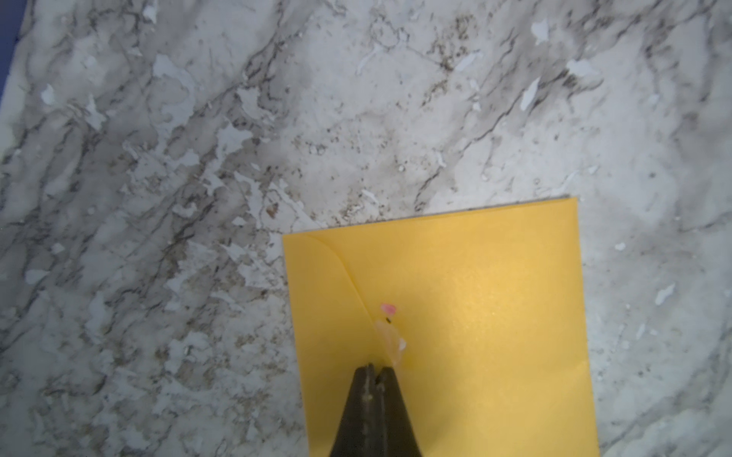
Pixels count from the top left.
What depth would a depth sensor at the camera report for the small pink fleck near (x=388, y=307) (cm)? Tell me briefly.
9.4 cm, roughly.
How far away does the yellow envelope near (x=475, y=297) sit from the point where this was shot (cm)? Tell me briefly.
Estimated at 9.3 cm.
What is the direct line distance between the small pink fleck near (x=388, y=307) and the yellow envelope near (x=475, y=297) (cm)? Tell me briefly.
Somewhere around 3.2 cm.
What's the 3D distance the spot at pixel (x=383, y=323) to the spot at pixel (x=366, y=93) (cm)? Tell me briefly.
approx 7.9 cm
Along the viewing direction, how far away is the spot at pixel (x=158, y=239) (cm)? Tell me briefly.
Approximately 9.5 cm.
